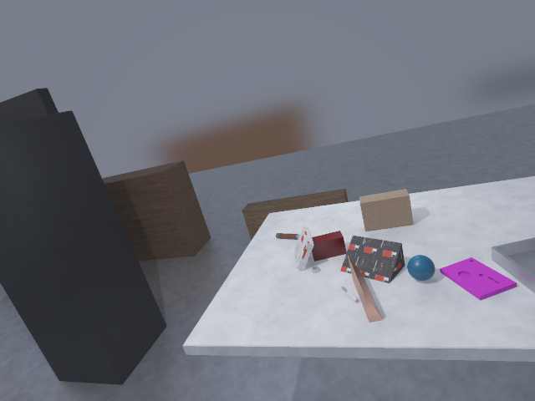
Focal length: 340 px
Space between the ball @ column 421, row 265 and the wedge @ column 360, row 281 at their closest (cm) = 9
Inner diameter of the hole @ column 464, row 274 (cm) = 2
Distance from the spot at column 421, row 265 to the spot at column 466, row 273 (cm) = 10
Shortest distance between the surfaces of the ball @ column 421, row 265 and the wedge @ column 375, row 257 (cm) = 3
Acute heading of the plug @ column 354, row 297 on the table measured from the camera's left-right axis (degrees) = 72
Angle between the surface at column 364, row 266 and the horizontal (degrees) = 37
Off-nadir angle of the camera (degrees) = 72
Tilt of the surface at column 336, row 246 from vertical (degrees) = 0
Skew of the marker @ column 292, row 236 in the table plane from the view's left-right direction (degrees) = 34
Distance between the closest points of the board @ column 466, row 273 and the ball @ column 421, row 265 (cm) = 2
